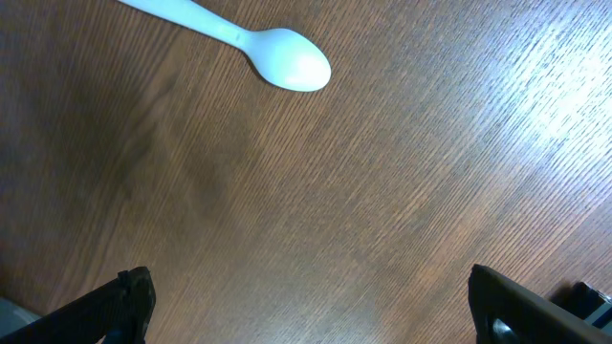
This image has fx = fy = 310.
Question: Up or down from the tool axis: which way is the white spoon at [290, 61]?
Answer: up

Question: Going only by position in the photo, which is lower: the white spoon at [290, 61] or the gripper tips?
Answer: the gripper tips

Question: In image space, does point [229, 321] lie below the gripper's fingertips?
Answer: yes

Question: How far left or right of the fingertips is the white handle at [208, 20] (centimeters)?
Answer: 6 cm left

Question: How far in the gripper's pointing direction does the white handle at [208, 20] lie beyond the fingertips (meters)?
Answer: 0.14 m

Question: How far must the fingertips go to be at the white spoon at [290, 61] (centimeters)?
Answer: 14 cm

